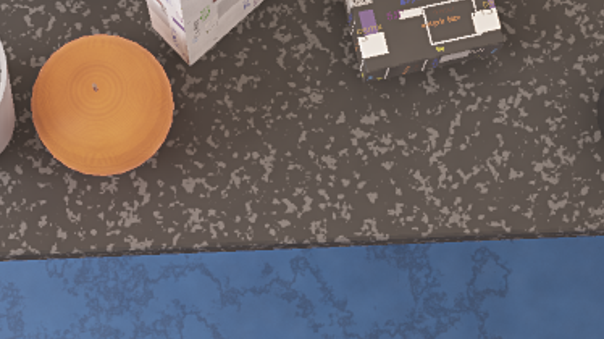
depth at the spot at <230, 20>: 90.9 centimetres
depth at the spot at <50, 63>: 85.7 centimetres
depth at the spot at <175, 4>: 80.8 centimetres
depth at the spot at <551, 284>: 181.4 centimetres
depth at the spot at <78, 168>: 86.6 centimetres
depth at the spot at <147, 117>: 85.1 centimetres
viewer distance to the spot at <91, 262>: 180.0 centimetres
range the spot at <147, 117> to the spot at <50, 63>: 6.6 centimetres
